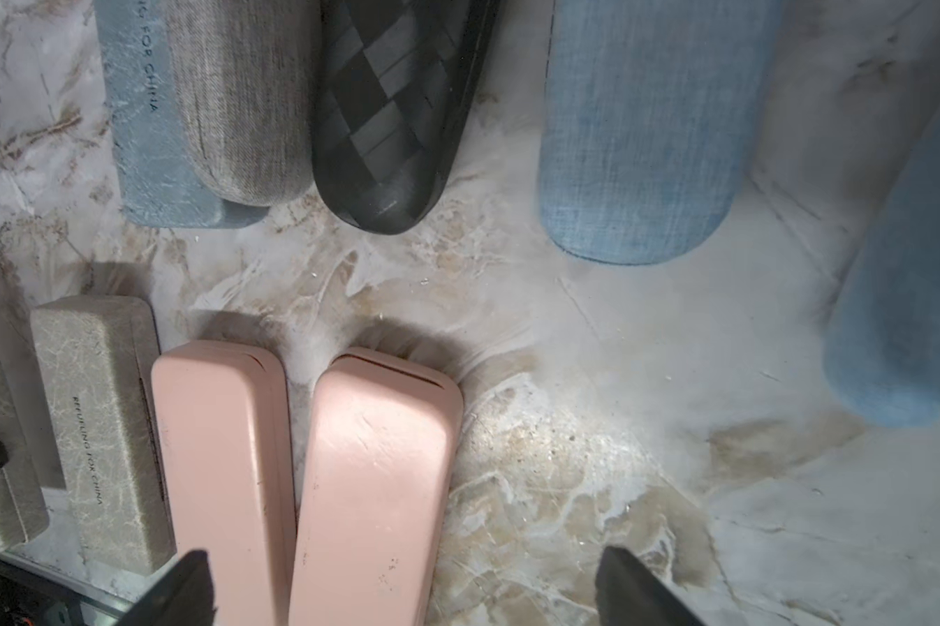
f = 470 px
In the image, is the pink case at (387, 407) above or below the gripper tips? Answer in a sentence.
In the image, the pink case at (387, 407) is above the gripper tips.

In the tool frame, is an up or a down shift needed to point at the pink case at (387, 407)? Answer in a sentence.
For pointing at the pink case at (387, 407), the required vertical shift in the gripper's frame is down.

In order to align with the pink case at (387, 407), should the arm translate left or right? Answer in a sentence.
For alignment with the pink case at (387, 407), the direction of travel is left.

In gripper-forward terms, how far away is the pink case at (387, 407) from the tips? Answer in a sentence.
The pink case at (387, 407) lies ahead of the gripper tips, along the gripper axis, by 9.9 centimeters.

